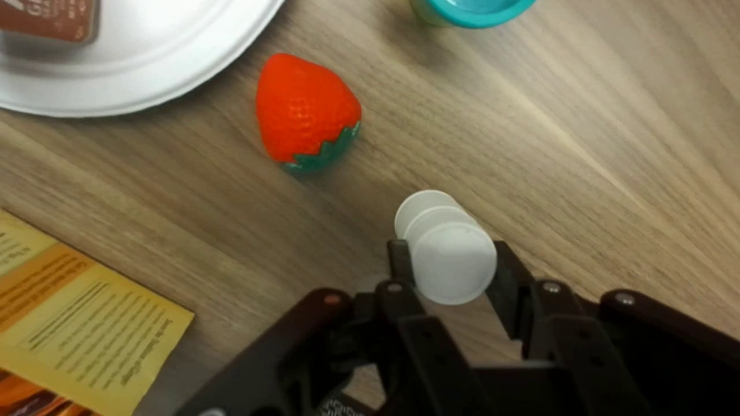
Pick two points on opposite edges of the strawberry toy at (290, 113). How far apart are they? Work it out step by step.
Real size ≈ 4.3 cm
Opposite edges: (255, 100), (354, 138)
Size in pixels = sqrt((354 - 255)^2 + (138 - 100)^2) = 106 px
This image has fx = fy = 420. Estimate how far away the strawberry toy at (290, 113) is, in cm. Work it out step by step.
Depth = focal length * real size / size in pixels = 420 * 4.3 / 106 = 17.0 cm
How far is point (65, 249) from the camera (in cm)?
21.2
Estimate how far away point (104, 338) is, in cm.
18.3
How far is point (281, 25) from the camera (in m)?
0.20
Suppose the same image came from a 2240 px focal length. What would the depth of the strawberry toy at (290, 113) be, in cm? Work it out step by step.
Depth = focal length * real size / size in pixels = 2240 * 4.3 / 106 = 90.9 cm
